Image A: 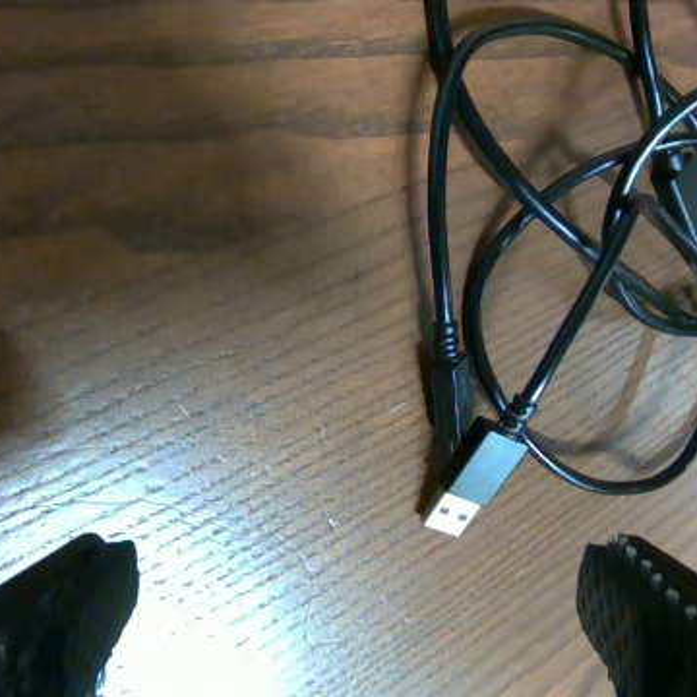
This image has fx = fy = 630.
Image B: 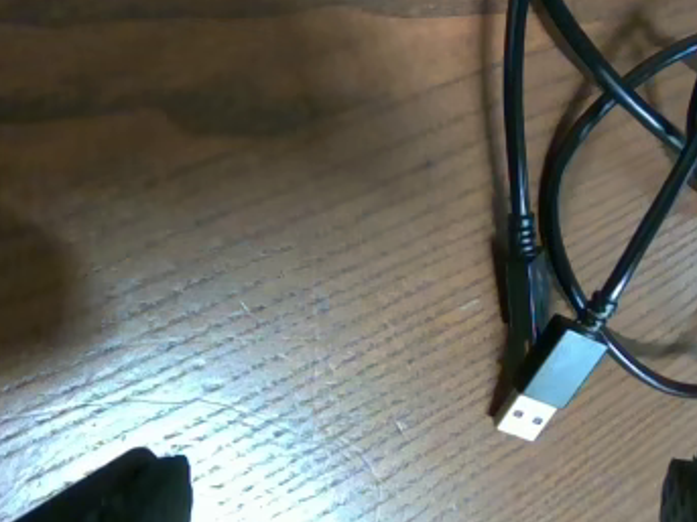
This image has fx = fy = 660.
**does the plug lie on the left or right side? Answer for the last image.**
right

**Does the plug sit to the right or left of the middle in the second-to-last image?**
right

